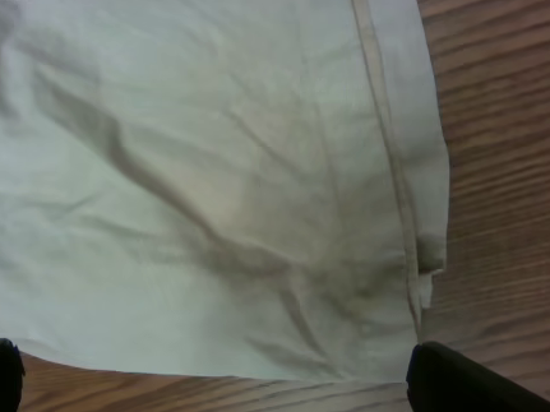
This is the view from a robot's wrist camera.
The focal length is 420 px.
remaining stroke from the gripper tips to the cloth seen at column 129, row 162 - 0.18 m.
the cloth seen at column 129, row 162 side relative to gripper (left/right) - Left.
